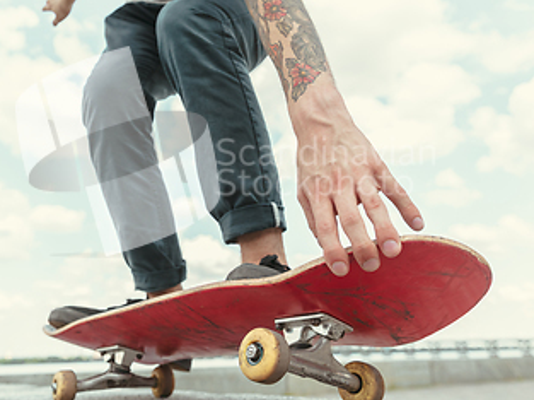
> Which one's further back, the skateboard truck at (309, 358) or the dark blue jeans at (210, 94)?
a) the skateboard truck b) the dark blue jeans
b) the dark blue jeans
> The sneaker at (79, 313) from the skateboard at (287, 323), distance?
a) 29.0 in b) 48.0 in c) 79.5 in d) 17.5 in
d) 17.5 in
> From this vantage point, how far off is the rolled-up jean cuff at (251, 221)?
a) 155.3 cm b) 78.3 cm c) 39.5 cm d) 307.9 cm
b) 78.3 cm
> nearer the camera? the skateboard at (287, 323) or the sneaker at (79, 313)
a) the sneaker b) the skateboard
b) the skateboard
